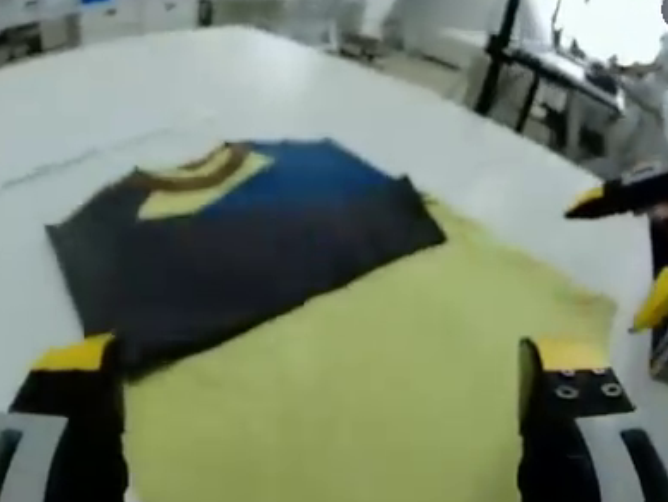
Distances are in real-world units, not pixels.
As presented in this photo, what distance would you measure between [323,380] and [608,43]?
13.254 feet

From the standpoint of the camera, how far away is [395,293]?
265 mm

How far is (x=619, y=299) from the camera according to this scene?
0.947 feet

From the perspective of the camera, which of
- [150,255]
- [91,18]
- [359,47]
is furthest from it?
[359,47]

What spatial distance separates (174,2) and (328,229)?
7.500 ft

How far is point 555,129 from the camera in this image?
1846mm

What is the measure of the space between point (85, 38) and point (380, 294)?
2.195m

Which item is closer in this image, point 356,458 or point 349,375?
point 356,458

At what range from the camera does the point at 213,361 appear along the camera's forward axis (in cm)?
19.7

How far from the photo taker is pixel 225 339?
0.211 metres

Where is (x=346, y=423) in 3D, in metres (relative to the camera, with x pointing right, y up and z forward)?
(0.007, -0.096, 0.186)

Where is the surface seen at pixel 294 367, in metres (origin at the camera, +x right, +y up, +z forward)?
(-0.022, -0.069, 0.207)

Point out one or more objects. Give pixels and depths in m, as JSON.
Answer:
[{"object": "yellow template", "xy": [390, 422], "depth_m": 0.190}, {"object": "garment", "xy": [242, 241], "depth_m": 0.271}]

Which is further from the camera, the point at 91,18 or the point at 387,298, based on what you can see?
the point at 91,18

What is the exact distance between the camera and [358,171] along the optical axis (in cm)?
37.2

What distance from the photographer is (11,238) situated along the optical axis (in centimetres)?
21.9

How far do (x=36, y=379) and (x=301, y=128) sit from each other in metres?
0.425

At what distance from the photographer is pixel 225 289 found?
235mm
